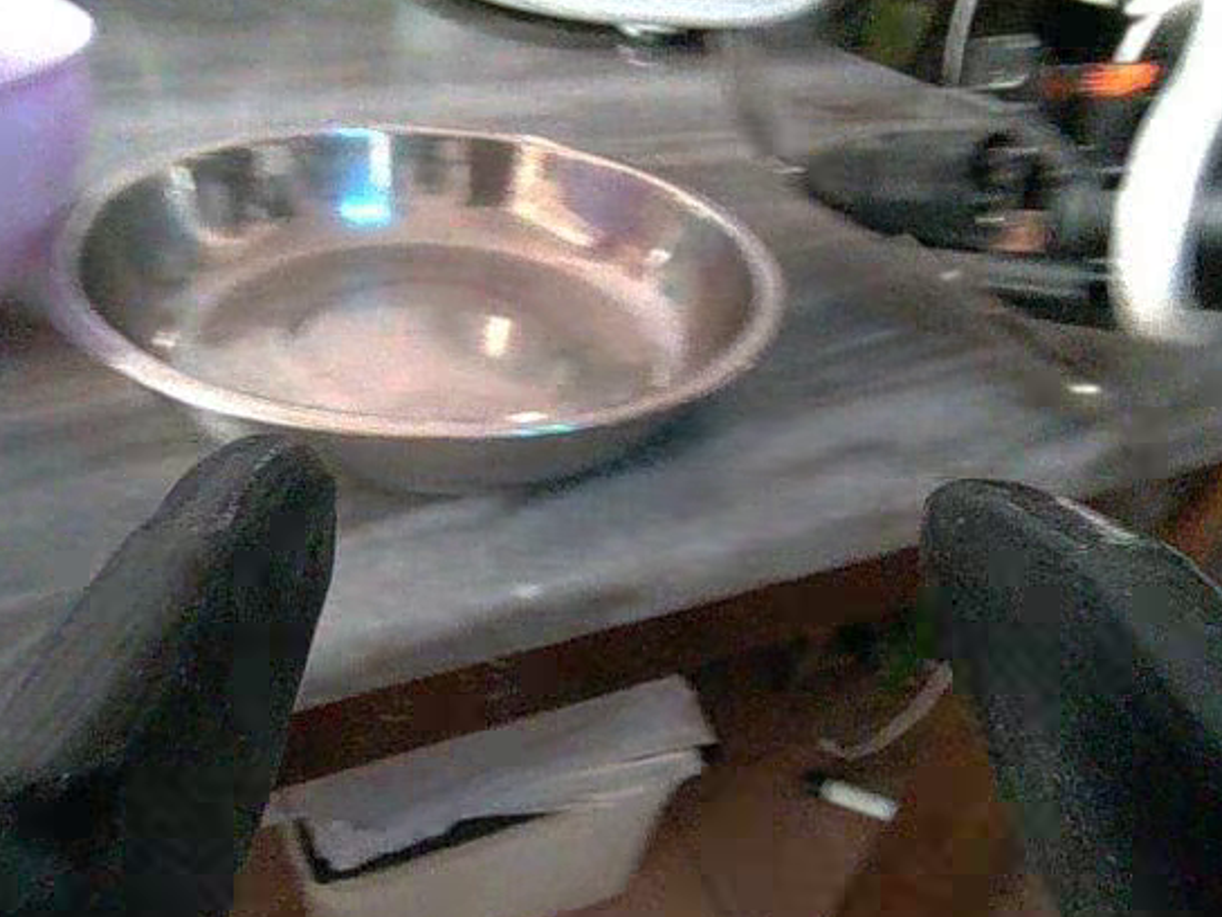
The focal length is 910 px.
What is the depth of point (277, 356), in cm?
21.7
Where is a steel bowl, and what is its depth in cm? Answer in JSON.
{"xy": [425, 297], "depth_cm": 24.5}
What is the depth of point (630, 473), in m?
0.20
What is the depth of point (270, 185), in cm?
24.8
